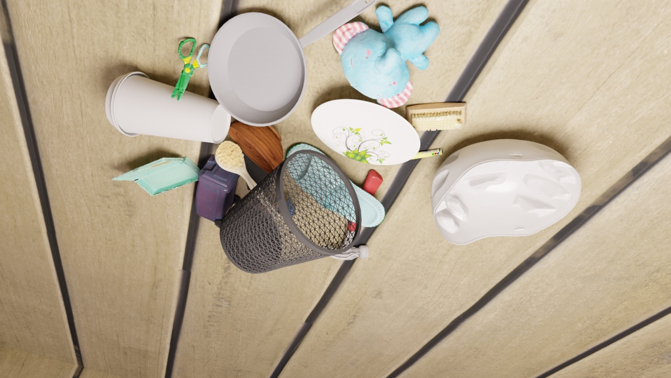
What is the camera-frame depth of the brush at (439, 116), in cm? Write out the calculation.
Edge pixels: (407, 118), (466, 114)
True span parallel to the image plane: about 11.6 cm
Span in the image = sqrt((466 - 407)^2 + (118 - 114)^2) = 59 px
Focal length: about 480 px
Depth = focal length * true span / span in the image = 480 * 11.6 / 59 = 94.4 cm
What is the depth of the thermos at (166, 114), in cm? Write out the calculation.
Edge pixels: (106, 94), (224, 139)
True span parallel to the image plane: about 25.5 cm
Span in the image = sqrt((224 - 106)^2 + (139 - 94)^2) = 126 px
Depth = focal length * true span / span in the image = 480 * 25.5 / 126 = 97.1 cm
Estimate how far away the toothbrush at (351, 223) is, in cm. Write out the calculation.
Edge pixels: (352, 182), (351, 231)
True span parallel to the image plane: about 12.5 cm
Span in the image = sqrt((352 - 351)^2 + (231 - 182)^2) = 49 px
Depth = focal length * true span / span in the image = 480 * 12.5 / 49 = 122.4 cm
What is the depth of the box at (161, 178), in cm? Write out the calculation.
Edge pixels: (117, 180), (187, 157)
True span parallel to the image plane: about 18.5 cm
Span in the image = sqrt((187 - 117)^2 + (180 - 157)^2) = 74 px
Depth = focal length * true span / span in the image = 480 * 18.5 / 74 = 120.0 cm
